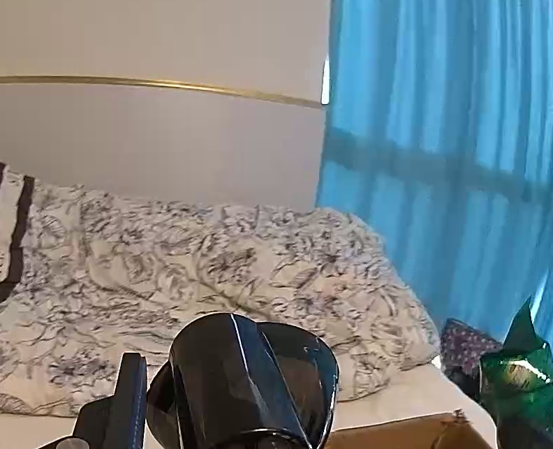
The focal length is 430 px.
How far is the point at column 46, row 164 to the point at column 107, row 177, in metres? 0.207 metres
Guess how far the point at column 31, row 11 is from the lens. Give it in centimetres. 111.0 centimetres
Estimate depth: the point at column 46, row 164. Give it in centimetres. 121.6 centimetres
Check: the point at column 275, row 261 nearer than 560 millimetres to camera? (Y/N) N
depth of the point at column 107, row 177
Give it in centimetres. 129.8 centimetres
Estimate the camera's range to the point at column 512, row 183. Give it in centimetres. 197.7 centimetres
